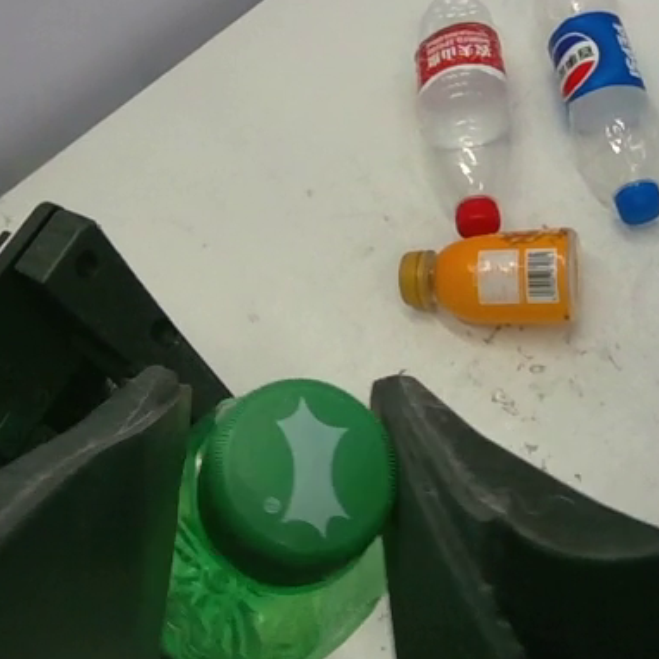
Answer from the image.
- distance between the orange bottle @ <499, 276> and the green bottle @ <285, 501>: 40.4 cm
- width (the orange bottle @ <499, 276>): 5.8 cm
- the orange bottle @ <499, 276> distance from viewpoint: 48.5 cm
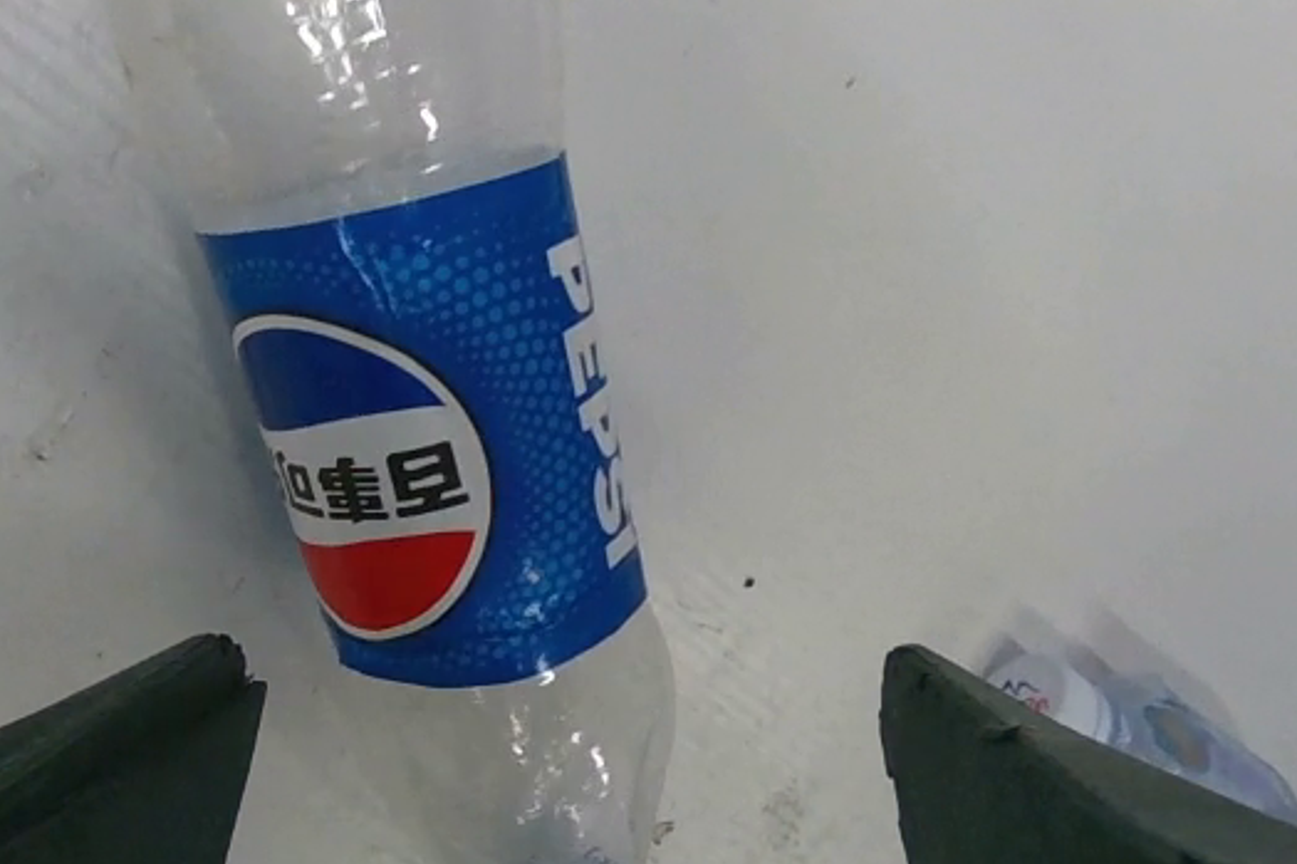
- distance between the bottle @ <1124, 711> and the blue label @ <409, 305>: 22.6 cm
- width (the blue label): 5.2 cm
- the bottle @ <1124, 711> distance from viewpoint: 28.1 cm
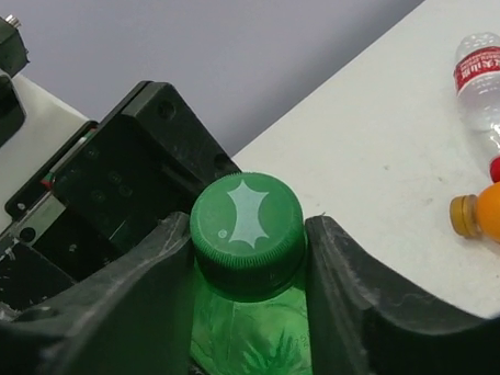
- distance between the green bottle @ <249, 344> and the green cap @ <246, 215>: 5.3 cm
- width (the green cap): 2.7 cm
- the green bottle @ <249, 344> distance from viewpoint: 14.9 cm
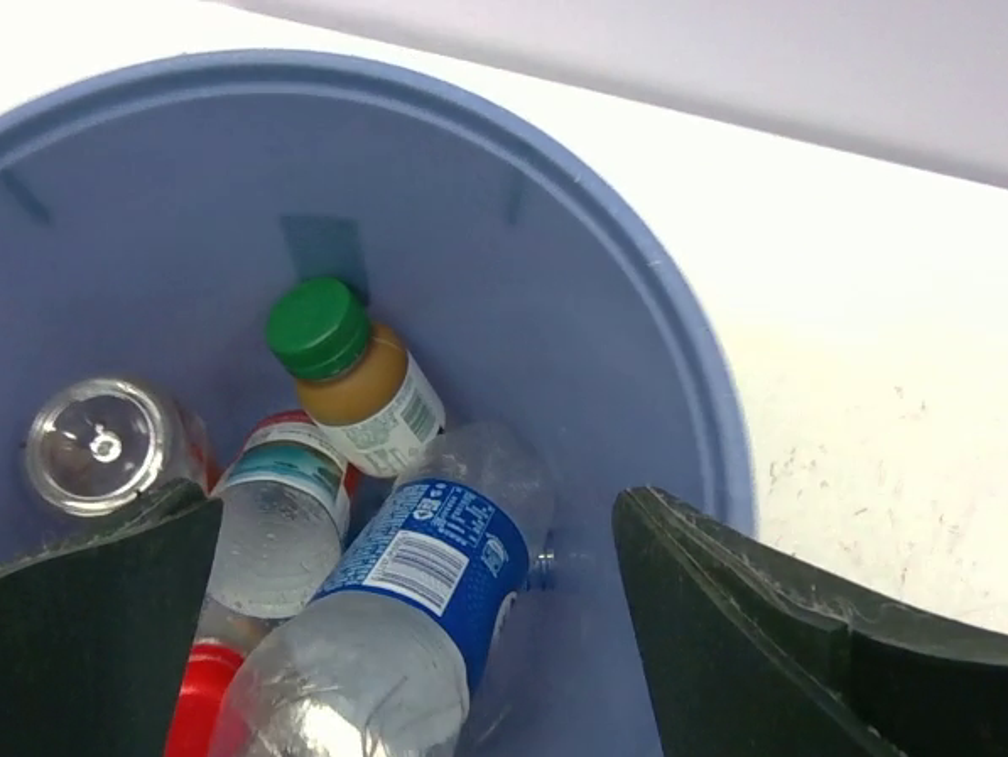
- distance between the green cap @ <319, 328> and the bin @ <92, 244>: 8.6 cm
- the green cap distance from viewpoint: 28.5 cm
